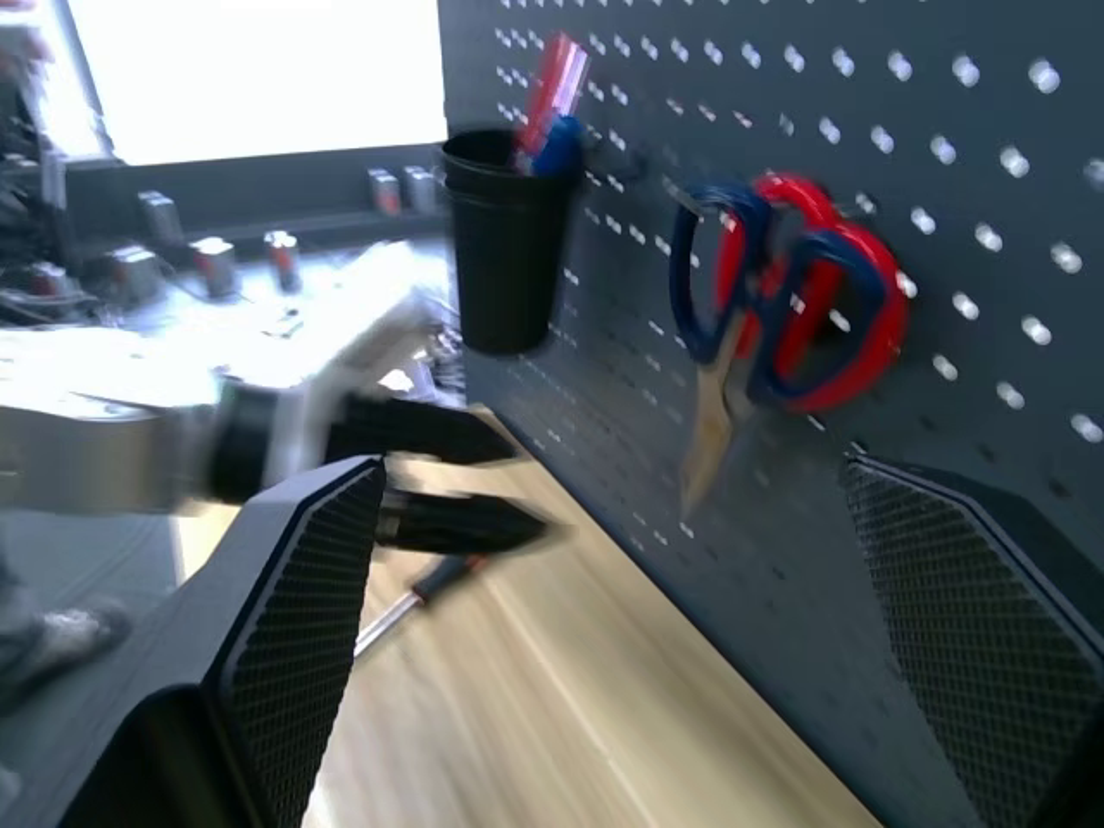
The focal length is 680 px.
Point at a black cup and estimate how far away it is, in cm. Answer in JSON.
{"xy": [530, 216], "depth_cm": 34.6}
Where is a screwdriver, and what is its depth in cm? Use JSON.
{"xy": [420, 599], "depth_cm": 45.9}
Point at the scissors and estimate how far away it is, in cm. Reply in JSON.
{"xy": [761, 328], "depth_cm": 26.6}
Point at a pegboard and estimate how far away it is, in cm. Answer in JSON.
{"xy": [944, 116], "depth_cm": 21.1}
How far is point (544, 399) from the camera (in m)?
0.563
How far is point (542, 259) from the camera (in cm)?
36.6
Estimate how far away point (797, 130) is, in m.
0.259
